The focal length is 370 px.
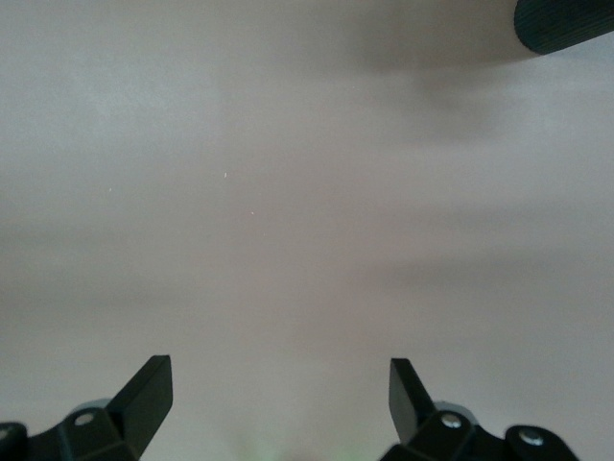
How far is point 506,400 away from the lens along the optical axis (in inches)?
24.64

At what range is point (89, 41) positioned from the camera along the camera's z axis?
0.50m

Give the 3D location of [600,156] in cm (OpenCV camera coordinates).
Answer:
(42.0, -11.0, 53.1)

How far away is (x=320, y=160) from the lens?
533 mm

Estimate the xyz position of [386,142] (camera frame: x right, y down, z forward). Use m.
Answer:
(0.109, -0.127, 0.527)

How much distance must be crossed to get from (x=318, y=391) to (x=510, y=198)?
432mm

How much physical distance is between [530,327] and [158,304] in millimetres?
596

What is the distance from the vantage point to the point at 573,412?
0.63 metres

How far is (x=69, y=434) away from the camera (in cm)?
10.4

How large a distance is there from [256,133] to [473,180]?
32.0cm

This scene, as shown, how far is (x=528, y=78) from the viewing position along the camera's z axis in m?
0.51

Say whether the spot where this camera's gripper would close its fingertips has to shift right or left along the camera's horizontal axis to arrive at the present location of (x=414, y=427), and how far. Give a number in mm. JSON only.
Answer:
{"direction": "right", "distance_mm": 44}

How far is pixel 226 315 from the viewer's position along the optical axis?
0.59 m

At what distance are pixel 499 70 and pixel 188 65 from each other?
42.5 cm

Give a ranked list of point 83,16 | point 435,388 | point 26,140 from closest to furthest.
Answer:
point 83,16 → point 26,140 → point 435,388

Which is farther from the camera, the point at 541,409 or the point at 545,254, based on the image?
the point at 541,409

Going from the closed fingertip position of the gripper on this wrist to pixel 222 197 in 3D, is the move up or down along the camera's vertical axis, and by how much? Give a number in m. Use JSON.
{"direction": "up", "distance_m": 0.111}

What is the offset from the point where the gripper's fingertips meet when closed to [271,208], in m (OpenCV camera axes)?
(-0.044, -0.094, 0.386)

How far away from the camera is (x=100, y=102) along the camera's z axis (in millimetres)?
514

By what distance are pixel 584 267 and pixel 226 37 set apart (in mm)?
628

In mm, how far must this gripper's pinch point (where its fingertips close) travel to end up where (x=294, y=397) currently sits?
512

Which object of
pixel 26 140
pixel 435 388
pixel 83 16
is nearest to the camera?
pixel 83 16

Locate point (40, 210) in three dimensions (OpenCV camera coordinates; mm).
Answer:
(-402, -32, 551)

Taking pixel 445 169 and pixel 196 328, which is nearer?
pixel 445 169

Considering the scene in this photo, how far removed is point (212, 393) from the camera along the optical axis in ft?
2.05

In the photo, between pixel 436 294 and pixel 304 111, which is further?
pixel 436 294

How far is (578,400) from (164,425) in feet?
2.34
